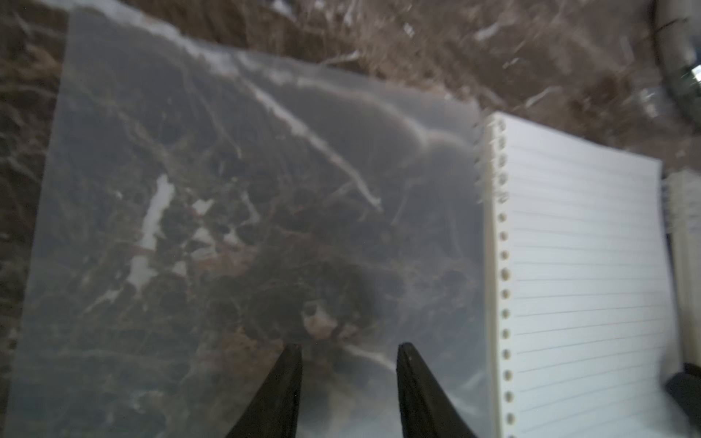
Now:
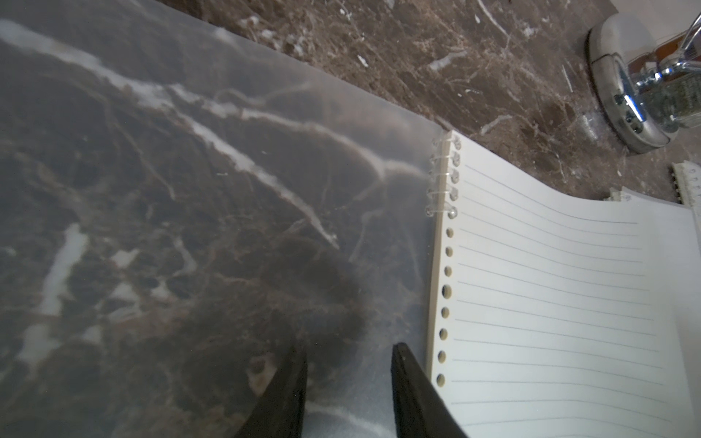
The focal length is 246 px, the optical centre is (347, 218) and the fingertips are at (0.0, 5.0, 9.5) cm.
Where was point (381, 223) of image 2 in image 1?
[423, 191]
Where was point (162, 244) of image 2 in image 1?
[232, 197]
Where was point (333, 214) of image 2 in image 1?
[378, 180]
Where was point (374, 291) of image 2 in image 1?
[414, 253]
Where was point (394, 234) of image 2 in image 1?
[435, 202]
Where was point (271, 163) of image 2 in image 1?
[322, 129]
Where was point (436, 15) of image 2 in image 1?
out of view
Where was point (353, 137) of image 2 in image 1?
[398, 106]
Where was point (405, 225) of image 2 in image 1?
[446, 194]
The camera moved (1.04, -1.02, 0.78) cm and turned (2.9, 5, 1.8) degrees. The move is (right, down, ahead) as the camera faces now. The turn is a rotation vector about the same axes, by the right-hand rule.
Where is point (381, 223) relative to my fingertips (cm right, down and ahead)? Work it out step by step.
Same point in image 1: (423, 191)
Lens distortion: small, but non-square pixels can throw off triangulation
Depth ~ 12.4 cm
Right of the camera = (x - centre x) * depth / focal length = (381 - 347) * 12.4 / 246 = 1.7 cm
Down from the camera = (y - centre y) * depth / focal length = (223 - 218) * 12.4 / 246 = 0.3 cm
Offset = (right, down, depth) - fingertips = (1.7, 0.3, 12.4) - (0.0, 5.0, 9.5) = (1.7, -4.7, 2.9) cm
Between the fingers? no
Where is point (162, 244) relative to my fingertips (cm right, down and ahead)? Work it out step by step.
Same point in image 1: (232, 197)
Lens distortion: small
With the camera's turn undone = (232, 197) rotated by (-2.9, -5, -1.8) degrees = (205, 213)
Parallax in x = 205 - 162 = 43 px
Pixels from centre = 205 - 347 = -142 px
Depth = (focal length * move right - pixels from centre * move ahead) / parallax = (246 * 1.04 - (-142) * 0.78) / 43 = (255.84 - (-110.76)) / 43 = 366.6 / 43 = 8.5 cm
Right of the camera = (x - centre x) * depth / focal length = (162 - 347) * 8.5 / 246 = -6.4 cm
Down from the camera = (y - centre y) * depth / focal length = (244 - 218) * 8.5 / 246 = 0.9 cm
Offset = (right, down, depth) - fingertips = (-6.4, 0.9, 8.5) - (0.0, 5.0, 9.5) = (-6.4, -4.1, -1.0) cm
Between the fingers? no
